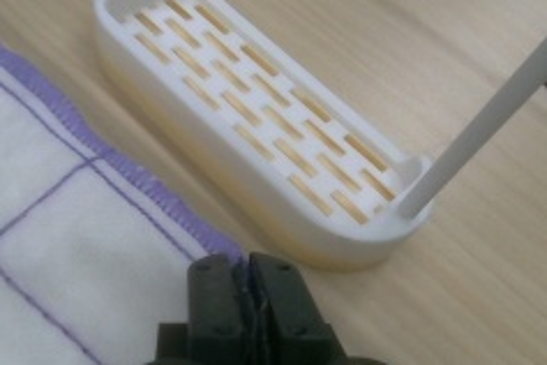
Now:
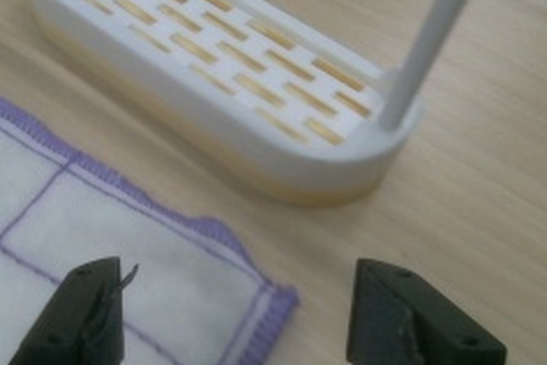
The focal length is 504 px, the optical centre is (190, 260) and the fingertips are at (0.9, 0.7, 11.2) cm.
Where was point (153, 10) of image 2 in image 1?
[207, 65]
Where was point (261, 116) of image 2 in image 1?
[294, 184]
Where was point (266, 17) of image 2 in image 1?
[308, 87]
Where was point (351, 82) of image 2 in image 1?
[376, 161]
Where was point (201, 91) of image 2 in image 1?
[243, 152]
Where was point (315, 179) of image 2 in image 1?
[334, 249]
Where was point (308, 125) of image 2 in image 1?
[334, 197]
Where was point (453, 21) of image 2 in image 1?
[495, 131]
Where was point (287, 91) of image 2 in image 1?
[319, 161]
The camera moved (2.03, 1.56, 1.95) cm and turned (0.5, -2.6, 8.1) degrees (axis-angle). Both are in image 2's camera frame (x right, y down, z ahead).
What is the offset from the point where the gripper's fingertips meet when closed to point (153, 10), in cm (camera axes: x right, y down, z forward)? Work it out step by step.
In image 1: (207, 65)
Lens distortion: small
Without the rotation = (207, 65) rotated by (-0.5, 2.6, -8.1) degrees = (202, 68)
Disparity in y = 68 - 10 = 58 px
Pixels from centre = 68 - 260 = -192 px
Depth = (focal length × move down - pixels from centre × move ahead) / disparity = (504 × 1.56 - (-192) × 1.95) / 58 = (786.24 - (-374.4)) / 58 = 1160.64 / 58 = 20.0 cm
Right of the camera = (x - centre x) × depth / focal length = (153 - 190) × 20.0 / 504 = -1.5 cm
Down from the camera = (y - centre y) × depth / focal length = (10 - 260) × 20.0 / 504 = -9.9 cm
From the fingertips = (right, down, depth) - fingertips = (-1.5, -9.9, 20.0) - (0.9, 0.7, 11.2) = (-2.4, -10.6, 8.8) cm
If I closed now, would that point be between the fingertips? no
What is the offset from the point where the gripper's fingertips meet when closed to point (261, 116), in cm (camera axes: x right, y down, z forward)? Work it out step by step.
In image 1: (294, 184)
Lens distortion: small
Without the rotation = (294, 184) rotated by (-0.5, 2.6, -8.1) degrees = (306, 172)
Disparity in y = 172 - 116 = 56 px
Pixels from centre = 172 - 260 = -88 px
Depth = (focal length × move down - pixels from centre × move ahead) / disparity = (504 × 1.56 - (-88) × 1.95) / 56 = (786.24 - (-171.6)) / 56 = 957.84 / 56 = 17.1 cm
Right of the camera = (x - centre x) × depth / focal length = (261 - 190) × 17.1 / 504 = 2.4 cm
Down from the camera = (y - centre y) × depth / focal length = (116 - 260) × 17.1 / 504 = -4.9 cm
From the fingertips = (right, down, depth) - fingertips = (2.4, -4.9, 17.1) - (0.9, 0.7, 11.2) = (1.5, -5.6, 5.9) cm
If I closed now, would that point be between the fingertips? no
